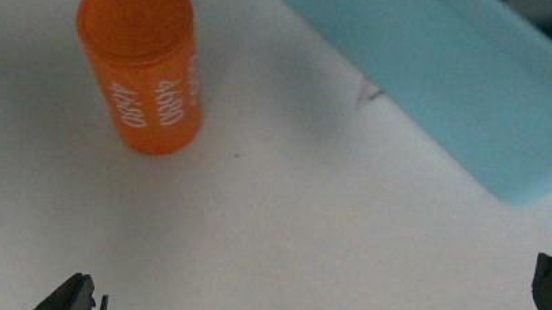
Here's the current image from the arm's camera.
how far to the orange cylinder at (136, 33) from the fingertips 5.4 inches.
